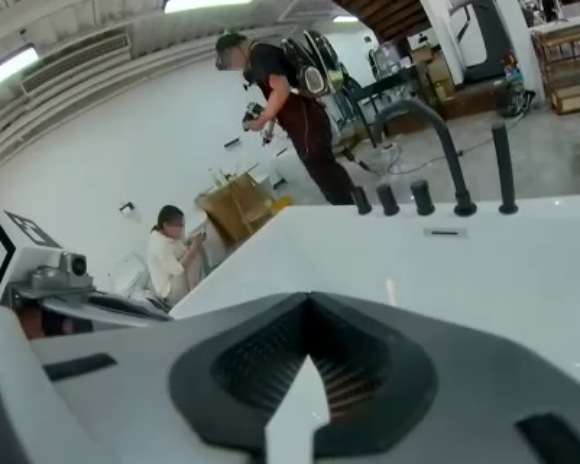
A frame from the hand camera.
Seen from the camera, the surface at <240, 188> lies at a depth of 201cm.
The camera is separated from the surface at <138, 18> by 122cm.
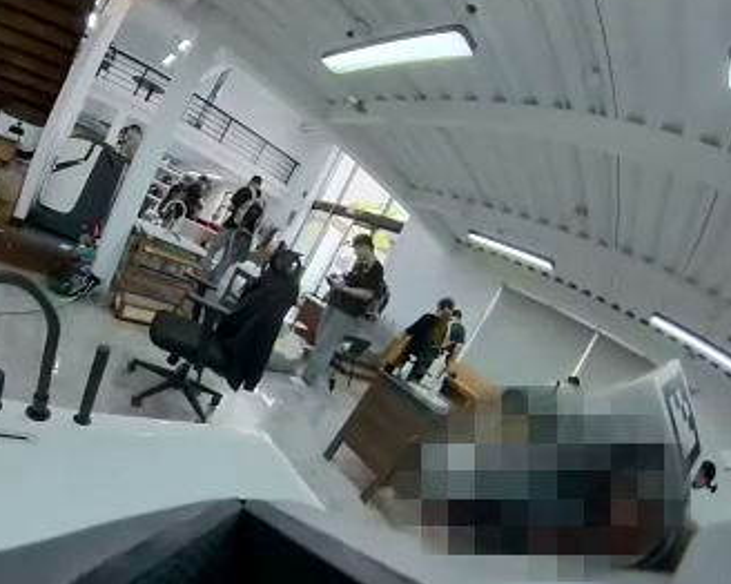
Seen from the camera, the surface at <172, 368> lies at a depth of 173cm.
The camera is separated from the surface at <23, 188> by 174cm.
